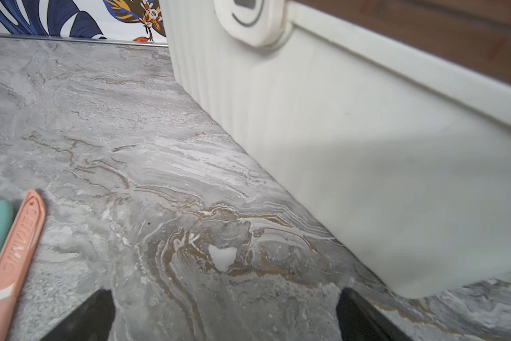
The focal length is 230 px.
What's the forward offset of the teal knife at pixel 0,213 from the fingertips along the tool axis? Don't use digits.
Three inches
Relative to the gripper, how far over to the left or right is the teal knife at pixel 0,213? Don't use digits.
Left: seven inches
